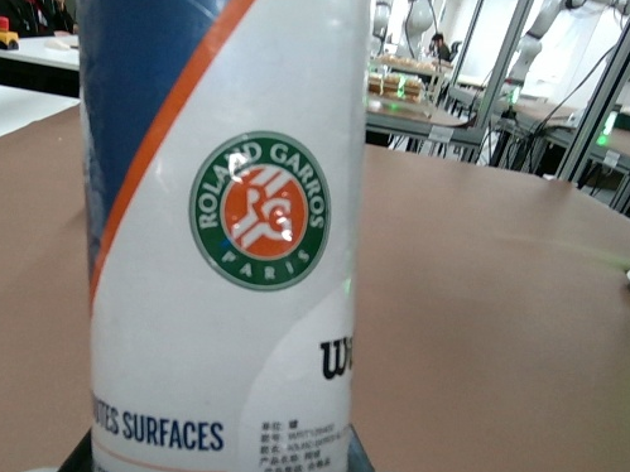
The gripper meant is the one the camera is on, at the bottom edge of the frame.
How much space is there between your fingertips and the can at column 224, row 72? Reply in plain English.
Looks like 12.5 cm.
